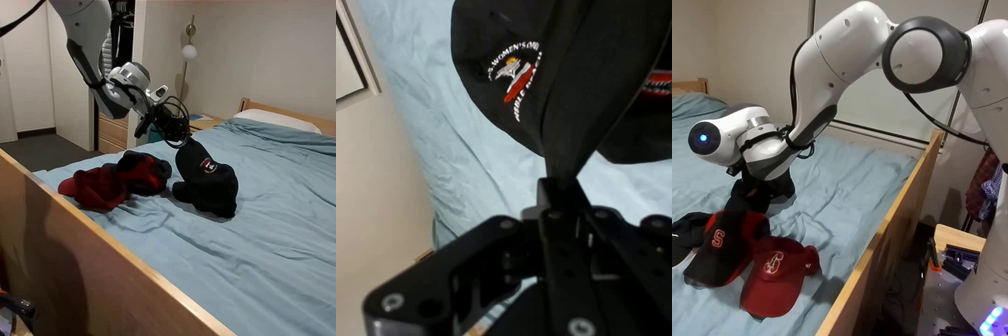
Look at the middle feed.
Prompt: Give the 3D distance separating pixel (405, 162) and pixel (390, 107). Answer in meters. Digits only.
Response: 0.266

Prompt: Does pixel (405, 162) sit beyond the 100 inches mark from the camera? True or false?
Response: False

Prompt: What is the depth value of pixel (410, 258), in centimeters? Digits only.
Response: 182.8

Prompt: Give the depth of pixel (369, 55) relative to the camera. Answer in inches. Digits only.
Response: 56.9

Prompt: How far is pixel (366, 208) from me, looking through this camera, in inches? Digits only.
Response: 62.3

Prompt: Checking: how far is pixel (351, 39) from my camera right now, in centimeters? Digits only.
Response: 139.4

